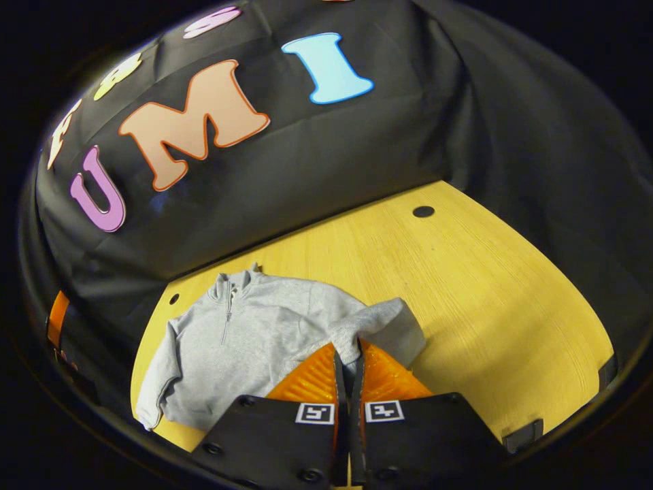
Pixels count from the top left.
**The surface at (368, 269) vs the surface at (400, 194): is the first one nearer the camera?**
Yes

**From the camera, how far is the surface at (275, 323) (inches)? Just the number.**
14.2

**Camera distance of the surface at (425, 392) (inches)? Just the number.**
2.7

